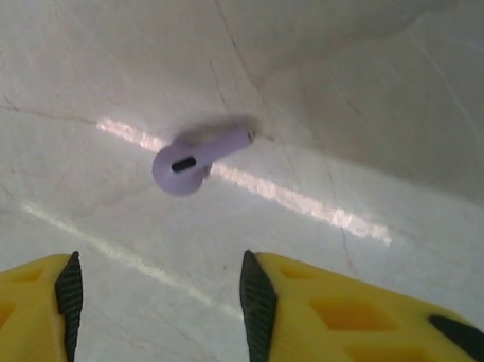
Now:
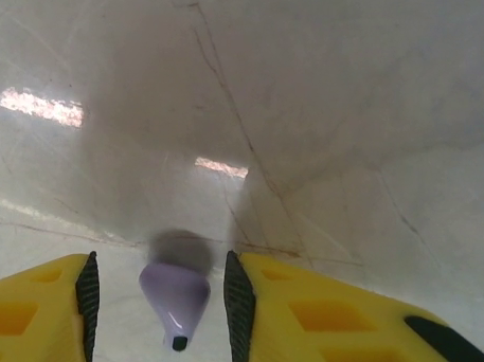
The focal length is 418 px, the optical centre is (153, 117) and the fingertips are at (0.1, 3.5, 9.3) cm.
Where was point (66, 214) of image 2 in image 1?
[110, 106]
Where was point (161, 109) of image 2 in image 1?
[173, 17]
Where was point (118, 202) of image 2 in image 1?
[145, 94]
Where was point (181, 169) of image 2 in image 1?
[187, 65]
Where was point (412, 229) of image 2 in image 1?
[356, 111]
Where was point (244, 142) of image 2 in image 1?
[229, 39]
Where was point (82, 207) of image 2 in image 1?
[121, 100]
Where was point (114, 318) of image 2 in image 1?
[140, 205]
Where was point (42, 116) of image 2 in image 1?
[99, 28]
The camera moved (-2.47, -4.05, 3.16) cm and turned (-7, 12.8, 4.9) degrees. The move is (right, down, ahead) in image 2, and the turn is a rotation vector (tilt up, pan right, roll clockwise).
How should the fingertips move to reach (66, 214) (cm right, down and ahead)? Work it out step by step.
Same point in image 1: (110, 106)
Lens distortion: small
Corrected for the turn = (110, 106) rotated by (7, -12.8, -4.9) degrees = (8, 61)
Parallax in y = 61 - 214 = -153 px
Pixels from centre = 61 - 117 = -56 px
Depth = (focal length * move down - pixels from centre * move ahead) / parallax = (418 * (-4.05) - (-56) * 3.16) / (-153) = (-1692.9 - (-176.96)) / (-153) = -1515.94 / (-153) = 9.9 cm
Right of the camera = (x - centre x) * depth / focal length = (66 - 153) * 9.9 / 418 = -2.1 cm
Down from the camera = (y - centre y) * depth / focal length = (214 - 117) * 9.9 / 418 = 2.3 cm
Offset = (right, down, depth) - fingertips = (-2.1, 2.3, 9.9) - (0.1, 3.5, 9.3) = (-2.2, -1.2, 0.6) cm
Between the fingers? maybe
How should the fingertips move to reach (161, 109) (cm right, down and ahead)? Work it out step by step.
Same point in image 1: (173, 17)
Lens distortion: small
Corrected for the turn = (173, 17) rotated by (7, -12.8, -4.9) degrees = (66, -39)
Parallax in y = -39 - 109 = -148 px
Pixels from centre = -39 - 117 = -156 px
Depth = (focal length * move down - pixels from centre * move ahead) / parallax = (418 * (-4.05) - (-156) * 3.16) / (-148) = (-1692.9 - (-492.96)) / (-148) = -1199.94 / (-148) = 8.1 cm
Right of the camera = (x - centre x) * depth / focal length = (161 - 153) * 8.1 / 418 = 0.2 cm
Down from the camera = (y - centre y) * depth / focal length = (109 - 117) * 8.1 / 418 = -0.2 cm
Offset = (right, down, depth) - fingertips = (0.2, -0.2, 8.1) - (0.1, 3.5, 9.3) = (0.1, -3.7, -1.2) cm
Between the fingers? no
